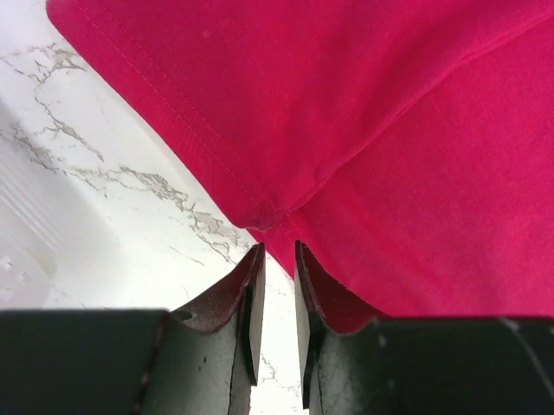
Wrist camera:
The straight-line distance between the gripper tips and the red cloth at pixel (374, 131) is 0.07 m.
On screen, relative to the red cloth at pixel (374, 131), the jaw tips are lower.
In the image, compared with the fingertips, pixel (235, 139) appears higher.
